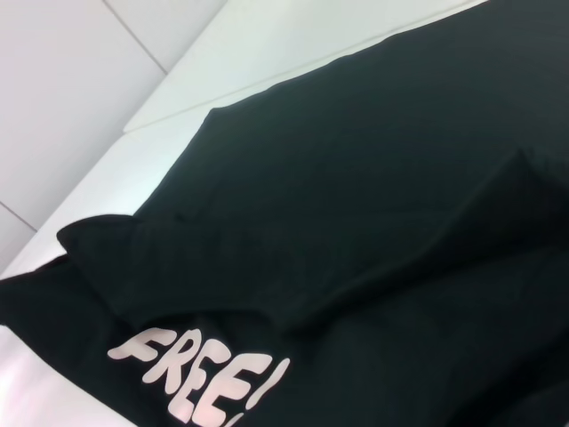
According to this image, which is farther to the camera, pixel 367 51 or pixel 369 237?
pixel 367 51

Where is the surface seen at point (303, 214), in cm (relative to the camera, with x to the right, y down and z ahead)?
(1.1, 0.0, 42.5)

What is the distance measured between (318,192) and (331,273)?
0.10m

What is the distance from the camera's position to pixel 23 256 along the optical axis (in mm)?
817

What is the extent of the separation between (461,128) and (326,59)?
284 mm

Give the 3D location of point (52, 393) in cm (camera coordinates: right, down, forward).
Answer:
(-20.9, 15.6, 47.7)

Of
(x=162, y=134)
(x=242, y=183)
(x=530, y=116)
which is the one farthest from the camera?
(x=162, y=134)

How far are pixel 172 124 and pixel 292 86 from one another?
26.9 centimetres

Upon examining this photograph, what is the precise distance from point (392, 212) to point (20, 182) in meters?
0.75

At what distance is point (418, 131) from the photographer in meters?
0.41

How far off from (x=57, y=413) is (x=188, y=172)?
29.3 cm

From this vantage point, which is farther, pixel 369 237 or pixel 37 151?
pixel 37 151

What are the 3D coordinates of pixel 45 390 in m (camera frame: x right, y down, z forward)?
(-0.219, 0.157, 0.487)

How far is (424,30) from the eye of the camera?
0.51m

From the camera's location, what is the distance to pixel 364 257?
13.46 inches

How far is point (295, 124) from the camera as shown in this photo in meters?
0.55

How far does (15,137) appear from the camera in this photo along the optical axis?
0.90 m

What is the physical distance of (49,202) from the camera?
36.93 inches

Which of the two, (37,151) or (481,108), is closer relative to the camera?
(481,108)

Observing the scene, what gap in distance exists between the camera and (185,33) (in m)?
1.12

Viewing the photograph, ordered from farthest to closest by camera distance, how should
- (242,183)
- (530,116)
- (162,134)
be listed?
(162,134) > (242,183) > (530,116)

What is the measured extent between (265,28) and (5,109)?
1.453 feet

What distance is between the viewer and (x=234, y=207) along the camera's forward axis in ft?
1.65
